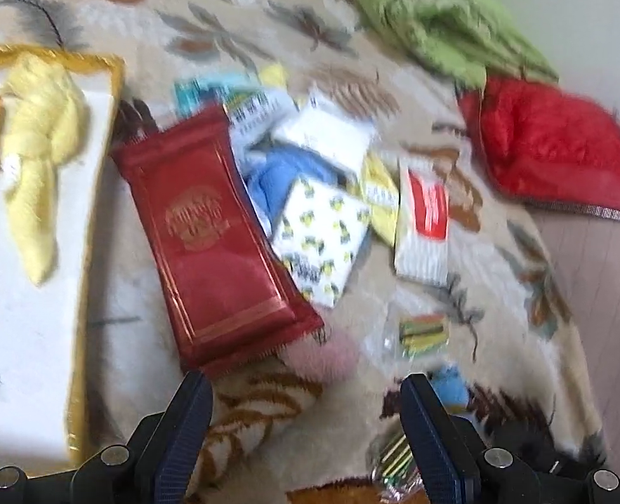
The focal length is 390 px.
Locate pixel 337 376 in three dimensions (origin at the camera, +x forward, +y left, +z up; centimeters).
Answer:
(21.3, -1.6, -7.0)

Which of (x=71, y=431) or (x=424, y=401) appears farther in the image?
(x=71, y=431)

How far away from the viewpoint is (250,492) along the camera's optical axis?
176 mm

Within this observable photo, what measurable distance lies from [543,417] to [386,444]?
0.637ft

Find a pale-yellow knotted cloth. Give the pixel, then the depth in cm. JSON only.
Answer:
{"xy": [40, 139], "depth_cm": 19.7}

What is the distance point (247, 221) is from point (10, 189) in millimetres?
150

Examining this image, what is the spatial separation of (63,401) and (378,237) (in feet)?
0.829

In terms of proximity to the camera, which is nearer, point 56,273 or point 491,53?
point 56,273

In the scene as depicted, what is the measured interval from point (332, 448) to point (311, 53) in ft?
1.500

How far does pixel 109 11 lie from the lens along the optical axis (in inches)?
13.37

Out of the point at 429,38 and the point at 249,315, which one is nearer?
the point at 249,315

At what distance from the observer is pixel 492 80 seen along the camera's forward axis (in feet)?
1.800

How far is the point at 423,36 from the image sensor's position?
1.583 ft

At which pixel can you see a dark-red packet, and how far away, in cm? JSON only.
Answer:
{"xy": [214, 240], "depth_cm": 21.4}

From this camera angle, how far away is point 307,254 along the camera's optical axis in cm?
24.0

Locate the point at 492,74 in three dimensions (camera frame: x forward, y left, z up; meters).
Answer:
(0.567, -0.308, 0.308)

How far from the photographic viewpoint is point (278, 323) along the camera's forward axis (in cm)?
20.6

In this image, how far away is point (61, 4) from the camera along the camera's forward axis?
31.9cm

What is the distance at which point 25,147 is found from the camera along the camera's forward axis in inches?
7.48
